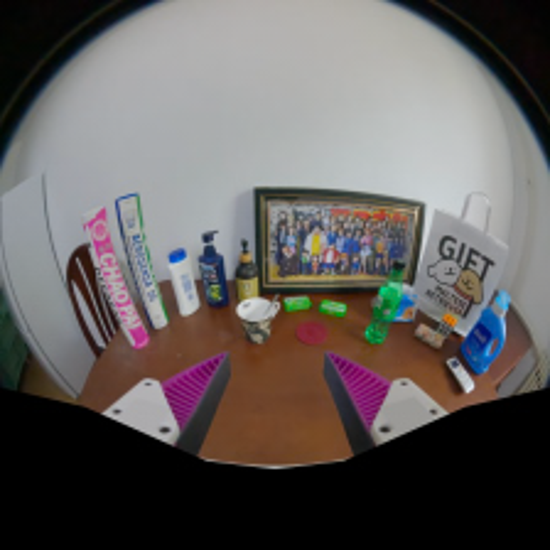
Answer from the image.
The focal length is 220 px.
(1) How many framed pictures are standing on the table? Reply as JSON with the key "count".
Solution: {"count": 1}
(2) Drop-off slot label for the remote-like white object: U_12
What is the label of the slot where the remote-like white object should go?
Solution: U_12
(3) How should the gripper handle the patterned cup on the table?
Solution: Grip it gently around its sides and keep it upright in case there is something inside.
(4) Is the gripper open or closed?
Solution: It is open.
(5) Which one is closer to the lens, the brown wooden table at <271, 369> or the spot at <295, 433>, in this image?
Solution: the spot at <295, 433>
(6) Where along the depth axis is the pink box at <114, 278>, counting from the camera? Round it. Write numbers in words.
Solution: forty centimetres
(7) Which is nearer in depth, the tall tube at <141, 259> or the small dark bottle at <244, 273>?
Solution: the tall tube
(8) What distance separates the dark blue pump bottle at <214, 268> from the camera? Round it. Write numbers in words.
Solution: sixty centimetres
